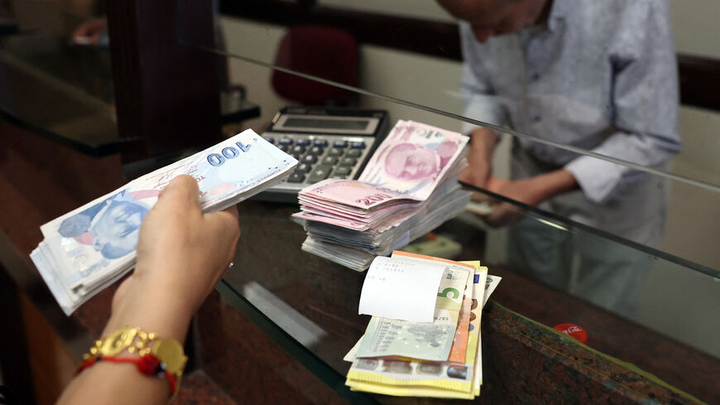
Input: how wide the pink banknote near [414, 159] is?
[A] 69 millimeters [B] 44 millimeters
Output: [A] 69 millimeters
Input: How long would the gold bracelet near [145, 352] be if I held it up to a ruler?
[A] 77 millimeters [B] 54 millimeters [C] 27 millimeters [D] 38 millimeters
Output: [B] 54 millimeters
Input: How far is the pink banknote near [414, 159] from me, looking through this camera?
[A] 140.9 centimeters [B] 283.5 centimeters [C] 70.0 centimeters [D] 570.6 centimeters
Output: [C] 70.0 centimeters
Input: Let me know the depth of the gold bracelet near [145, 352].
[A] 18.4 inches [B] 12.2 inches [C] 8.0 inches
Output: [A] 18.4 inches
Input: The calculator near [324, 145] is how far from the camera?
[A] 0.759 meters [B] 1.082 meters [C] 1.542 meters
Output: [A] 0.759 meters
